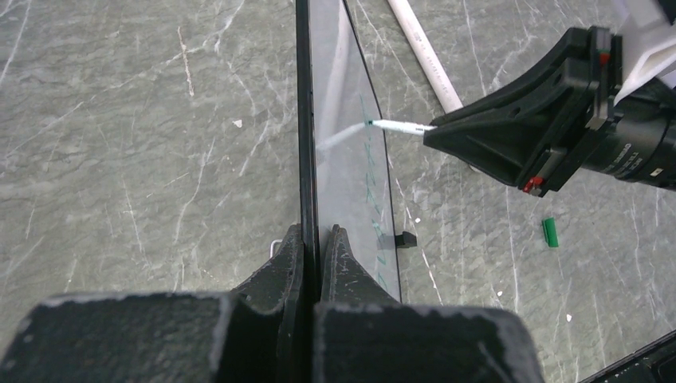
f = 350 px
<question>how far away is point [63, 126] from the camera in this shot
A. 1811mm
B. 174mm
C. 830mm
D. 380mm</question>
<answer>D</answer>
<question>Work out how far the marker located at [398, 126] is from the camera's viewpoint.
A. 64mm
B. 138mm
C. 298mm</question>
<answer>C</answer>
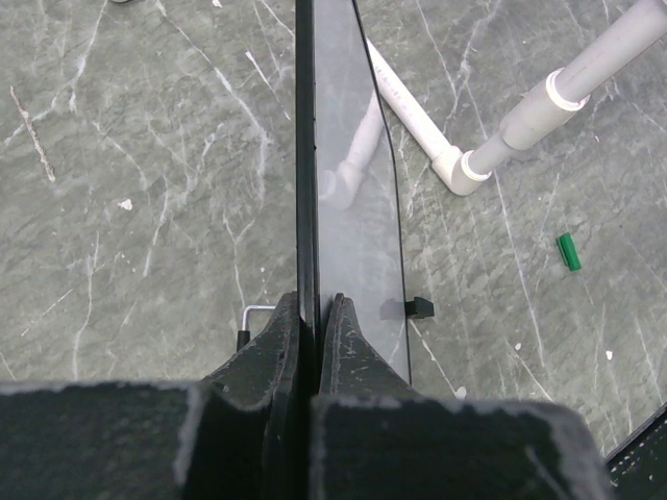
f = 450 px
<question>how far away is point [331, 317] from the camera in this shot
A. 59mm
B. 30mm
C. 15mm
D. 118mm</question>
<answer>D</answer>
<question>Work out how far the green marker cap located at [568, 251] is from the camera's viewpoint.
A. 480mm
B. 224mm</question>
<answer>A</answer>
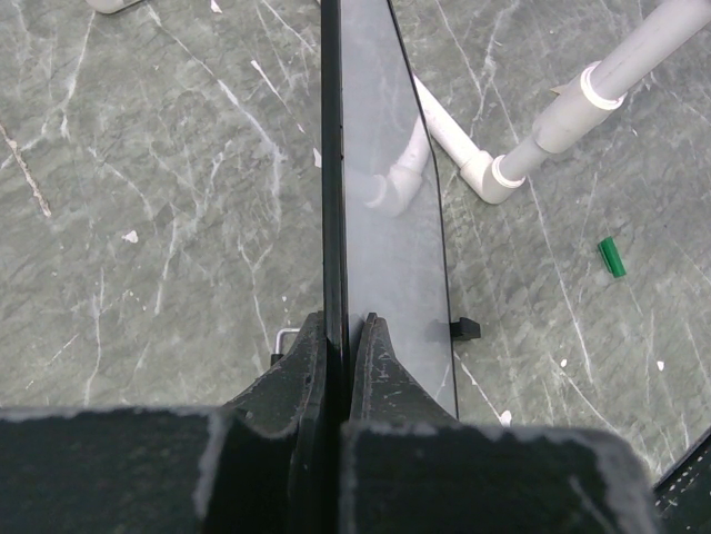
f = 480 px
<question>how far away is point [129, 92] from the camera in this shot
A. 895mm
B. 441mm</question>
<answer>B</answer>
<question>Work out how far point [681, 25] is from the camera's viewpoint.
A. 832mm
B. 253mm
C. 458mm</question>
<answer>B</answer>
